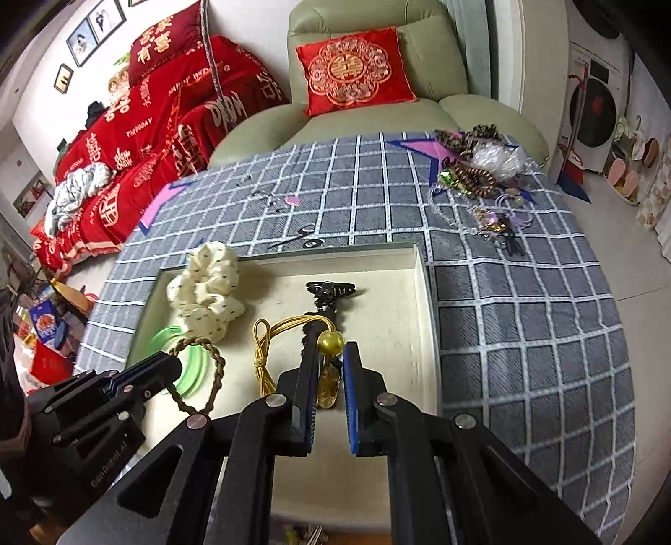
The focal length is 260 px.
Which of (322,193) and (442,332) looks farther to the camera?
(322,193)

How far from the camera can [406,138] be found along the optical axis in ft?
1.18

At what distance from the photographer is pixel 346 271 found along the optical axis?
0.772 ft

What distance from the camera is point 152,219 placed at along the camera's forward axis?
419 millimetres

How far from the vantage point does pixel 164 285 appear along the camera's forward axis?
0.876 feet

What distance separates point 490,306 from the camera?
0.616ft

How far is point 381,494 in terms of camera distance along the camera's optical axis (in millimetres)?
133

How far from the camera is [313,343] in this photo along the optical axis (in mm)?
119

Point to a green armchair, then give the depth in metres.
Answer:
(369, 113), 0.680 metres

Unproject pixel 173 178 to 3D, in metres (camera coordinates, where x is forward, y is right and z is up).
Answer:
(0.875, -0.654, 0.454)

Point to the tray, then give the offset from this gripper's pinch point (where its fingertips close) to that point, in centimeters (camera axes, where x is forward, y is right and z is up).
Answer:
[390, 319], offset (7.6, 4.9, 1.0)

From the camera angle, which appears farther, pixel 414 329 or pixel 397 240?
pixel 397 240

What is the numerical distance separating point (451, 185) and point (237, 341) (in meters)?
0.29

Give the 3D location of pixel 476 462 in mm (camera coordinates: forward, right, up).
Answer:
(48, 39, -47)

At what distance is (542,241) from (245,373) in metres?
0.33

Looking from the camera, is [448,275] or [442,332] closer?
[442,332]

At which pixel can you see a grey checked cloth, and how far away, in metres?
(524, 315), 0.176 metres

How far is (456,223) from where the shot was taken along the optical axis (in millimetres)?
244

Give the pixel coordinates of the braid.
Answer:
[212,369]

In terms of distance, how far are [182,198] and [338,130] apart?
1.602 feet

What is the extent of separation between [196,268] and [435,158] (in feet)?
1.12
